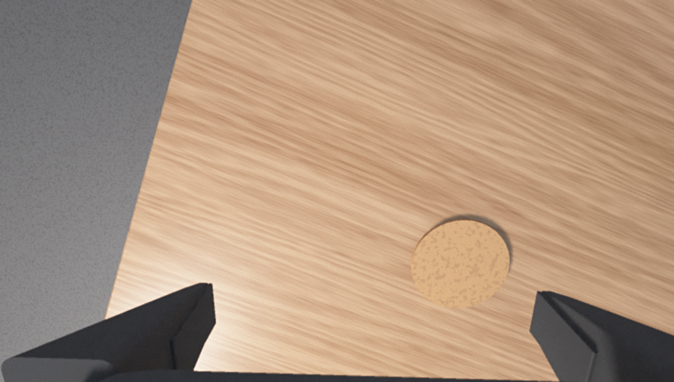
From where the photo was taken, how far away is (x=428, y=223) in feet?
1.06

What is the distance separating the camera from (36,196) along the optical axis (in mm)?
1058

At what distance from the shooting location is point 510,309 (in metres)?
0.34

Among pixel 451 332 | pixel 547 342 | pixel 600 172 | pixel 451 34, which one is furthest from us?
pixel 451 332

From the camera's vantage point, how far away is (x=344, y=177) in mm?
315

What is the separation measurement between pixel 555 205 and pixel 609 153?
0.194 ft

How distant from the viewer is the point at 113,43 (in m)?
0.94

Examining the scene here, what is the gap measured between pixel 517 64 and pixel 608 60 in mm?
70

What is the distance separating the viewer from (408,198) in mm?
319

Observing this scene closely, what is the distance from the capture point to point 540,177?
0.31 metres

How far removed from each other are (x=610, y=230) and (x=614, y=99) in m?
0.12

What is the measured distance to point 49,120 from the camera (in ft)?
3.27

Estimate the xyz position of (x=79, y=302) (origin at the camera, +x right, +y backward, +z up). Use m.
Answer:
(-0.822, -1.151, -0.355)

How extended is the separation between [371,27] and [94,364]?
0.28 metres

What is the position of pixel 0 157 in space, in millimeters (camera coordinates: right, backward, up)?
(-963, -1030, 94)

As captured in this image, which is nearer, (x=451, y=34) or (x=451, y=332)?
(x=451, y=34)

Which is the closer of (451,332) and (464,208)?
(464,208)
